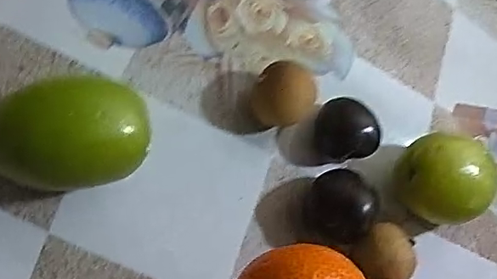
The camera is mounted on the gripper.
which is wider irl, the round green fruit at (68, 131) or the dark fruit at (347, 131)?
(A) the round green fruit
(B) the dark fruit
(A) the round green fruit
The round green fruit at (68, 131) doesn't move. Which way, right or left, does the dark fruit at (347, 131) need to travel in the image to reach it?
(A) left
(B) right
(A) left
